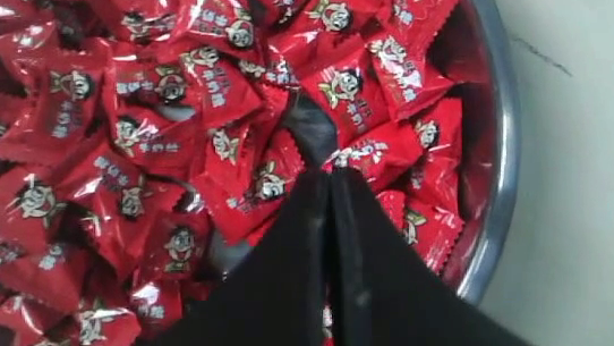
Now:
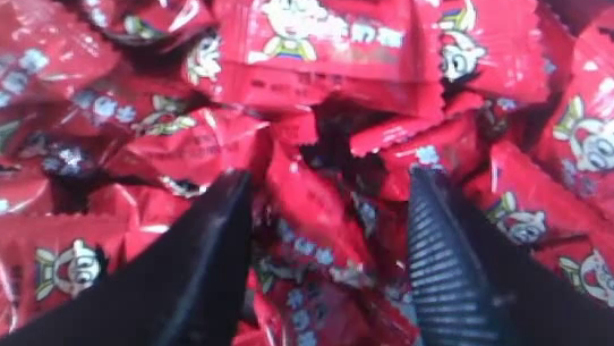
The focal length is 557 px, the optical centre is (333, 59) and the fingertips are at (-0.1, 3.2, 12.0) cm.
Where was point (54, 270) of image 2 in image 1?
[60, 82]
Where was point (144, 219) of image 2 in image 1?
[115, 54]
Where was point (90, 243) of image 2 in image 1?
[82, 72]
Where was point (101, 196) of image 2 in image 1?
[88, 42]
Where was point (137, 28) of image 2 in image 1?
out of view
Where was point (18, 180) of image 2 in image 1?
[38, 26]
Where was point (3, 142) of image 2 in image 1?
out of view
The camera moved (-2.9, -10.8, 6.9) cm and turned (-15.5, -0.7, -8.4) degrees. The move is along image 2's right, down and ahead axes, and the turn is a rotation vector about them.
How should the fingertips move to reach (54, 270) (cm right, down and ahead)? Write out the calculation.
Same point in image 1: (60, 82)
Lens distortion: small
With the camera's turn undone = (60, 82) rotated by (15.5, 0.7, 8.4) degrees = (70, -112)
Disparity in y = -112 - 270 = -382 px
Pixels from centre = -112 - 59 = -171 px
Depth = (focal length * move down - pixels from centre * move ahead) / disparity = (557 * (-10.8) - (-171) * 6.9) / (-382) = (-6015.6 - (-1179.9)) / (-382) = -4835.7 / (-382) = 12.7 cm
Right of the camera = (x - centre x) * depth / focal length = (54 - 333) * 12.7 / 557 = -6.4 cm
Down from the camera = (y - centre y) * depth / focal length = (270 - 59) * 12.7 / 557 = 4.8 cm
Offset = (right, down, depth) - fingertips = (-6.4, 4.8, 12.7) - (-0.1, 3.2, 12.0) = (-6.3, 1.6, 0.7) cm
Between the fingers? no
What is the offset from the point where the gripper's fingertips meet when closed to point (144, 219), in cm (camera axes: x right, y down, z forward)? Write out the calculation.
Same point in image 1: (115, 54)
Lens distortion: small
With the camera's turn undone = (115, 54) rotated by (15.5, 0.7, 8.4) degrees = (127, -133)
Disparity in y = -133 - 219 = -352 px
Pixels from centre = -133 - 59 = -192 px
Depth = (focal length * move down - pixels from centre * move ahead) / disparity = (557 * (-10.8) - (-192) * 6.9) / (-352) = (-6015.6 - (-1324.8)) / (-352) = -4690.8 / (-352) = 13.3 cm
Right of the camera = (x - centre x) * depth / focal length = (144 - 333) * 13.3 / 557 = -4.5 cm
Down from the camera = (y - centre y) * depth / focal length = (219 - 59) * 13.3 / 557 = 3.8 cm
Offset = (right, down, depth) - fingertips = (-4.5, 3.8, 13.3) - (-0.1, 3.2, 12.0) = (-4.4, 0.6, 1.3) cm
Between the fingers? maybe
